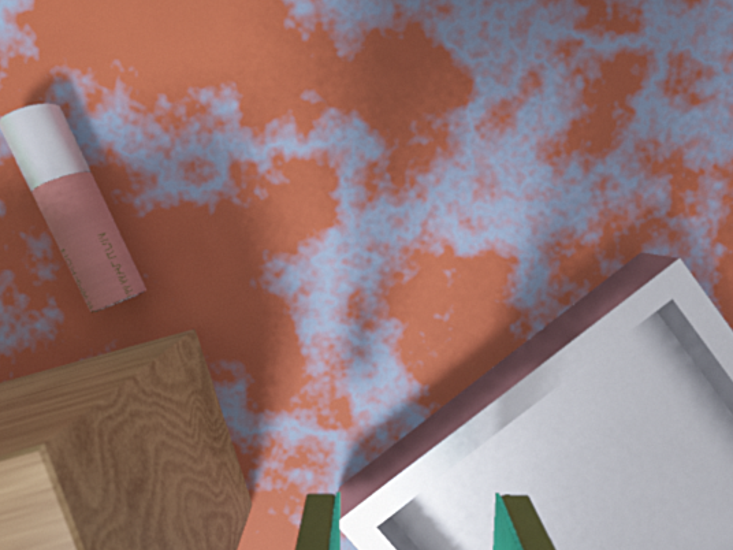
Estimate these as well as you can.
Q1. Can you estimate how far the battery at (71, 204) is from the tray at (605, 468) (cm)?
A1. The Euclidean distance from the tray at (605, 468) to the battery at (71, 204) measures 15.6 centimeters.

Q2. Depth reading at the tray at (605, 468) (cm)?
A2. From the viewpoint of this photo, the tray at (605, 468) is 16.2 centimeters away.

Q3. Compute the depth of the battery at (71, 204) in camera coordinates. I need it in cm.
A3. In camera coordinates, the battery at (71, 204) has a depth of 14.0 centimeters.

Q4. I want to know how far point (40, 338) is from the camera. I need it in cm.
A4. From the lens, point (40, 338) is about 15.7 centimeters away.

Q5. Compute the depth of point (560, 478) in camera coordinates. I need it in cm.
A5. From the lens, point (560, 478) is about 16.2 centimeters away.

